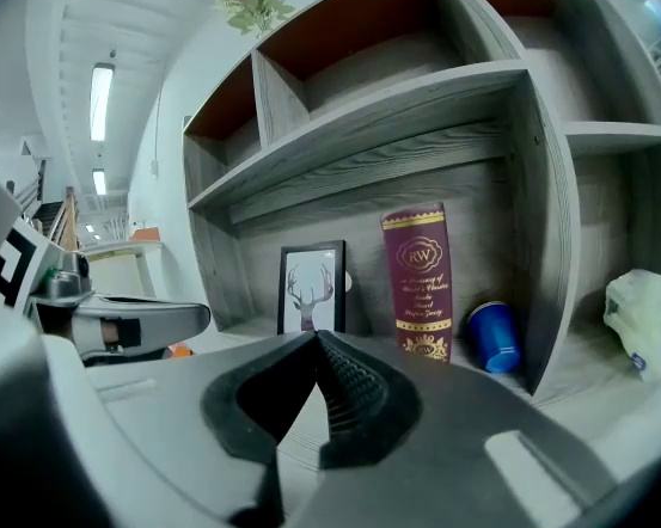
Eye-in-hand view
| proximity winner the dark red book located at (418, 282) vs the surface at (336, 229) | dark red book located at (418, 282) |
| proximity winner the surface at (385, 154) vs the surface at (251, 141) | surface at (385, 154) |
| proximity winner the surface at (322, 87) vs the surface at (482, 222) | surface at (482, 222) |
